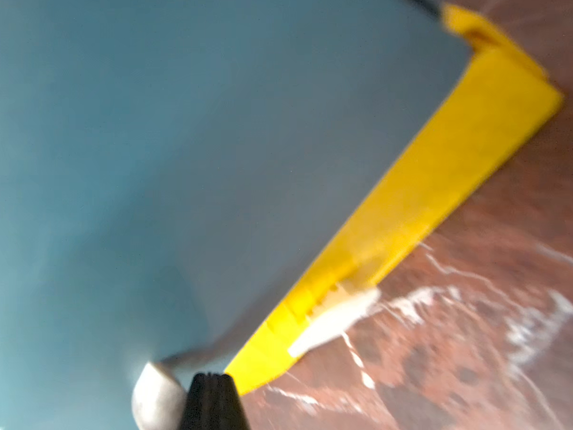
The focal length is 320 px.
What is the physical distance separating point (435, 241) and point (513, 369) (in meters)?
0.048

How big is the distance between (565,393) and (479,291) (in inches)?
1.36

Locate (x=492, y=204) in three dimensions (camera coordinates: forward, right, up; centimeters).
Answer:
(13.9, 7.3, 0.4)

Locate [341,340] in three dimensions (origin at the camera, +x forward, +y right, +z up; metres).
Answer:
(0.188, 0.027, -0.063)

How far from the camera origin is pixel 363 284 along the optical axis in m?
0.163

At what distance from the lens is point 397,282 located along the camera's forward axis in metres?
0.165

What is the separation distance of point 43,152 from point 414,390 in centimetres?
17.4

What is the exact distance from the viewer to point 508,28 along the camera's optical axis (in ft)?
0.434

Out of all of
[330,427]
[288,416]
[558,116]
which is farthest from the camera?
[288,416]

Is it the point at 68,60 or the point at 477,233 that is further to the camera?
the point at 477,233

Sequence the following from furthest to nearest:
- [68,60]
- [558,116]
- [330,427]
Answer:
[330,427] → [558,116] → [68,60]

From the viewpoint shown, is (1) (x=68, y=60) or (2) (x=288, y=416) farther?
(2) (x=288, y=416)

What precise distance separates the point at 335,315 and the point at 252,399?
0.128 metres

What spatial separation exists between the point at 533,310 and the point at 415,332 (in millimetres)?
42

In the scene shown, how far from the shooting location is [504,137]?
0.123 metres

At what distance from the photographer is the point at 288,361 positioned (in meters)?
0.205

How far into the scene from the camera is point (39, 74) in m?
0.032

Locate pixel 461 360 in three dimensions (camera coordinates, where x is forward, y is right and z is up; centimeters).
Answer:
(15.1, 6.7, -5.4)

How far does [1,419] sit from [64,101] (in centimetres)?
8.3

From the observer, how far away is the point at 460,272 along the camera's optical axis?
14.8 centimetres

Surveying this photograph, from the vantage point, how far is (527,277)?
0.443 feet

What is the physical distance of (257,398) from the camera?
239 millimetres

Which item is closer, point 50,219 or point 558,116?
point 50,219
